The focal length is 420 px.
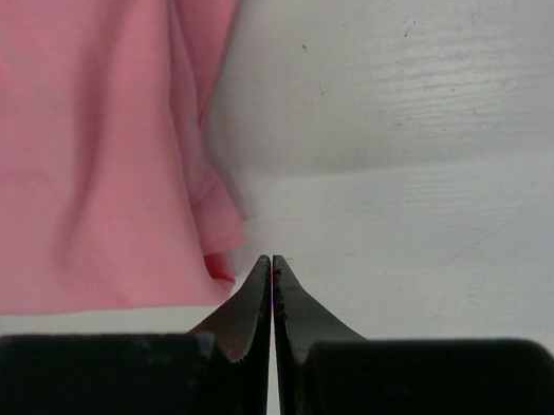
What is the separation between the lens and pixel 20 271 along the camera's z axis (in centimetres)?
18.3

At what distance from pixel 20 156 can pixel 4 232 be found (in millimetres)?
39

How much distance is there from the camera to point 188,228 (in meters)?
0.16

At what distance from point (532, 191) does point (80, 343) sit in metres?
0.19

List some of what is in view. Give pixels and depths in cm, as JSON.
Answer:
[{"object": "pink shirt", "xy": [57, 125], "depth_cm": 13.8}]

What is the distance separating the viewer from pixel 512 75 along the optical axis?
0.482 ft

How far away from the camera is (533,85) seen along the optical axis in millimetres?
148

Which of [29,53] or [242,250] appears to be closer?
[29,53]

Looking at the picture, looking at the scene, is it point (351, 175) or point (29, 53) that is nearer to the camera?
point (29, 53)

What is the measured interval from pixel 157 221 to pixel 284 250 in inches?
2.68

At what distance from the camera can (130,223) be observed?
0.16 m

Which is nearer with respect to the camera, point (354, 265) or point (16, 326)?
point (354, 265)

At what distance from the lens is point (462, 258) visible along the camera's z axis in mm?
195

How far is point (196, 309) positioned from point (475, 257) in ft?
0.48

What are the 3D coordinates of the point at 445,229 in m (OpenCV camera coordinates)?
(0.076, 0.010, 0.187)

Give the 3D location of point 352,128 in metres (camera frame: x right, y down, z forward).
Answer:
(0.030, -0.031, 0.164)

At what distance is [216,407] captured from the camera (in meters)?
0.04

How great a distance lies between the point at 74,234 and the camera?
0.17 m
